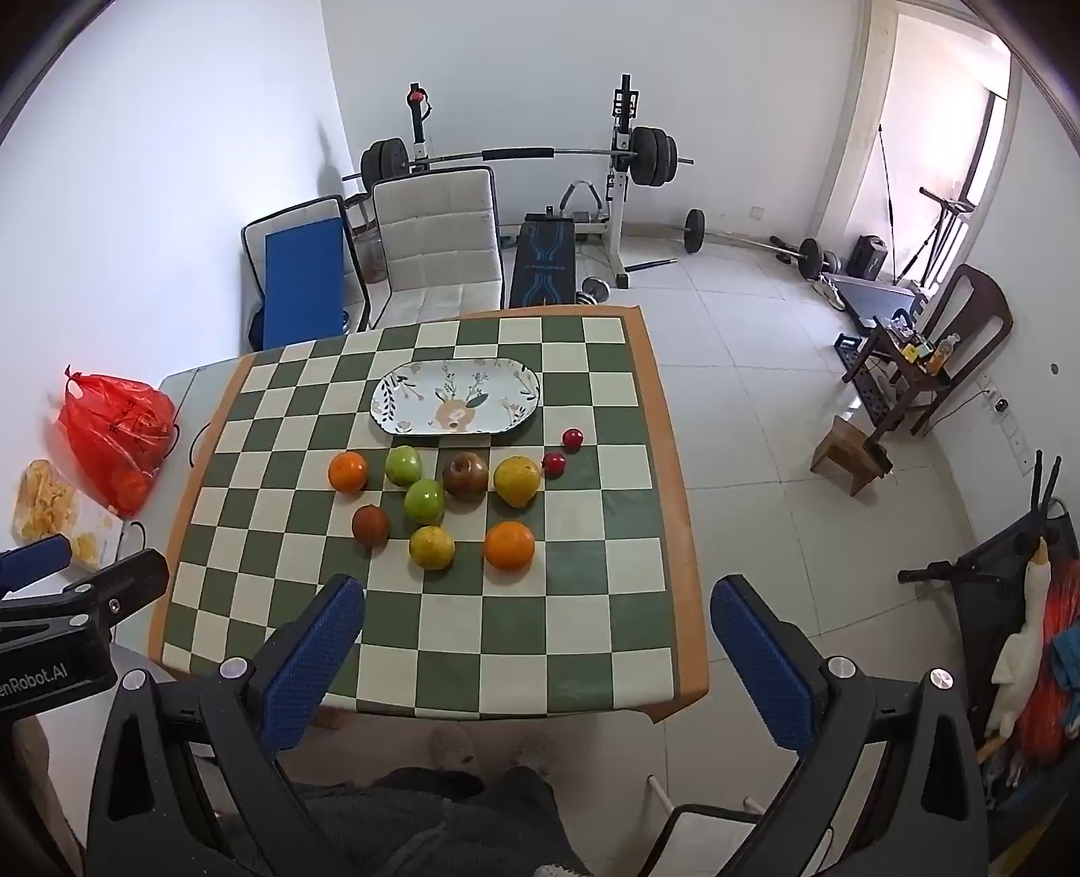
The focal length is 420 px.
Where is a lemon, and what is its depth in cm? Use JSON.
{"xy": [515, 476], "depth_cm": 54.7}
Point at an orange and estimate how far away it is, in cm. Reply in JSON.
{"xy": [507, 543], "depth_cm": 50.4}
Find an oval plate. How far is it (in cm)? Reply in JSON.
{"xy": [437, 397], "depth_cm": 67.4}
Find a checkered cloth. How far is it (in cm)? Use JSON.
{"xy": [575, 631], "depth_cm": 48.3}
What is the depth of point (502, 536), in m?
0.510
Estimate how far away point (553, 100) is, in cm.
158.9
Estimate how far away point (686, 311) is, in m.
1.931
